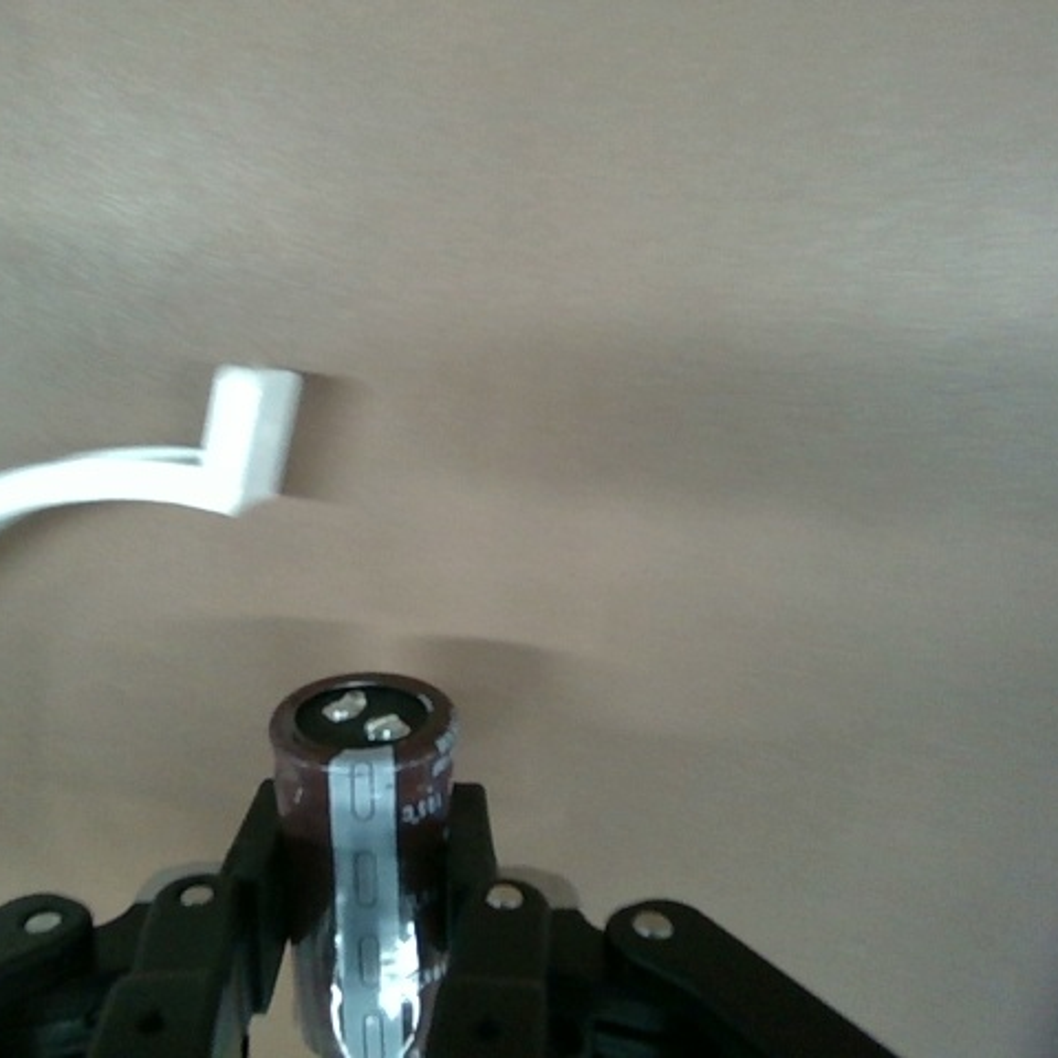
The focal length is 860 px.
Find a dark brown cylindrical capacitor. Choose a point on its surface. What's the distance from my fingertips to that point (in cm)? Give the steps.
Where the fingertips would meet: at (370, 861), depth ≈ 16.4 cm
Dark brown cylindrical capacitor: at (364, 739), depth ≈ 13.2 cm
Ahead = object depth - fingertip depth = 13.2 - 16.4 = -3.2 cm
Right of the fingertips ≈ 0.1 cm
Down from the fingertips ≈ -3.1 cm
Straight-line distance = √(ahead² + right² + down²) = √((-3.2)² + 0.1² + (-3.1)²) = 4.5 cm
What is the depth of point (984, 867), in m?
0.18
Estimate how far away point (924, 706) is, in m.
0.17
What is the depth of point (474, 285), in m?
0.16
